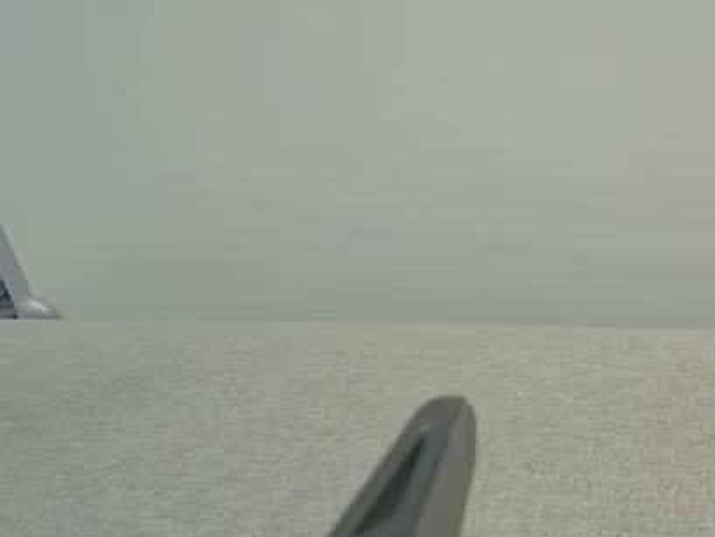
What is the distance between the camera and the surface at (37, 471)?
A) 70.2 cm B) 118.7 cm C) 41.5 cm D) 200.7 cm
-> C) 41.5 cm
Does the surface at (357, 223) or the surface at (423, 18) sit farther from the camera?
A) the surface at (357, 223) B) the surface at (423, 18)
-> A) the surface at (357, 223)
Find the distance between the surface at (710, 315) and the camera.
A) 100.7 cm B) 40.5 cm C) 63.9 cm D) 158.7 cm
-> C) 63.9 cm
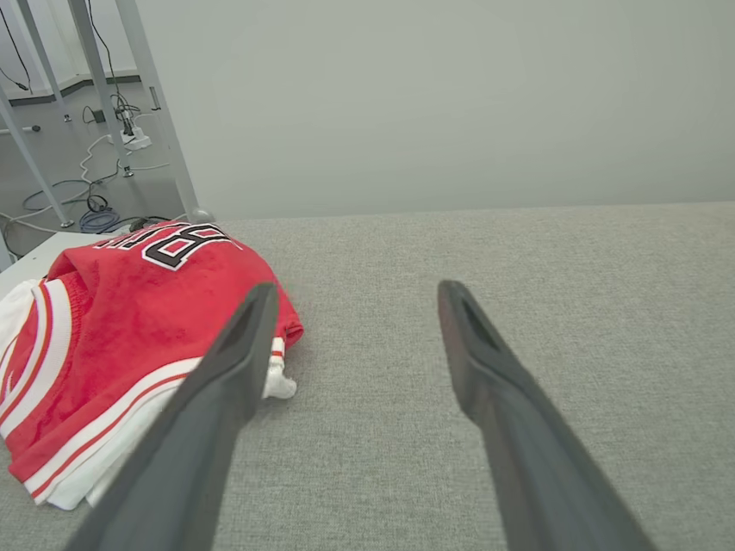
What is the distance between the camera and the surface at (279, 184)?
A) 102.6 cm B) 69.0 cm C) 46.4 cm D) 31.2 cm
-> B) 69.0 cm
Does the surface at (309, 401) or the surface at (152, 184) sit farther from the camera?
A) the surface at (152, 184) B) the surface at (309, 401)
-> A) the surface at (152, 184)
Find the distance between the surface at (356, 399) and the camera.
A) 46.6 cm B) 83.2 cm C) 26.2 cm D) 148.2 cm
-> C) 26.2 cm
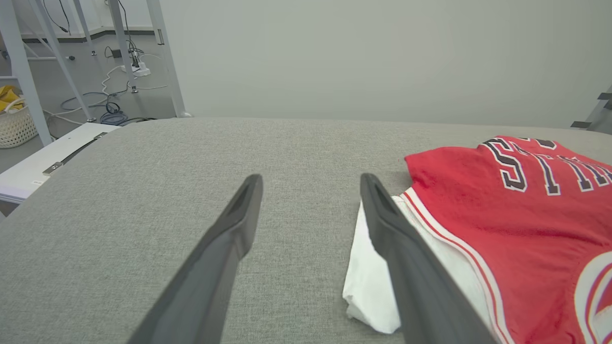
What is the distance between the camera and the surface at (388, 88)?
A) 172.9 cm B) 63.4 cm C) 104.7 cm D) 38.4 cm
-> B) 63.4 cm
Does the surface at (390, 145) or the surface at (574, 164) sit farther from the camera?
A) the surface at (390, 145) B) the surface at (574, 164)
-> A) the surface at (390, 145)
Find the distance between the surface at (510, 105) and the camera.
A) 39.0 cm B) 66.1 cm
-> B) 66.1 cm
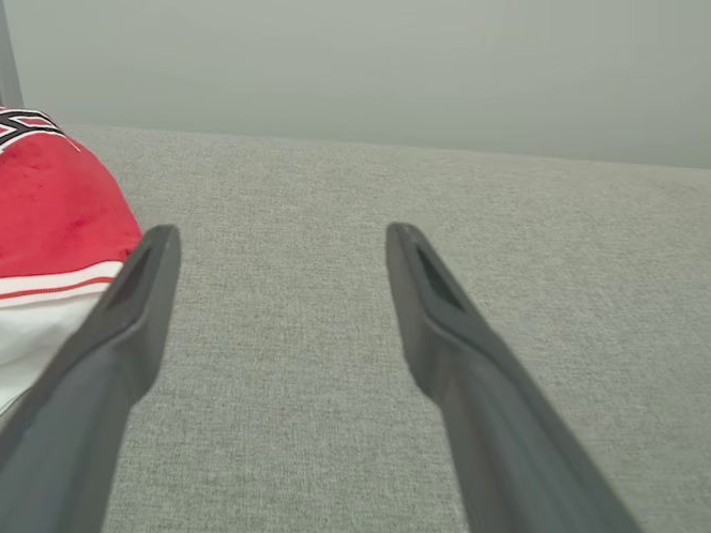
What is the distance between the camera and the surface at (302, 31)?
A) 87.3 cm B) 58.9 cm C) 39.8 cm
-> B) 58.9 cm
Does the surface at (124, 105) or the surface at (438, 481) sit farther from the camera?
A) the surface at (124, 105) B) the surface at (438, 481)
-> A) the surface at (124, 105)
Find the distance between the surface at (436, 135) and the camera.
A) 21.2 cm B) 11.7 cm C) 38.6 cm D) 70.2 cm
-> D) 70.2 cm
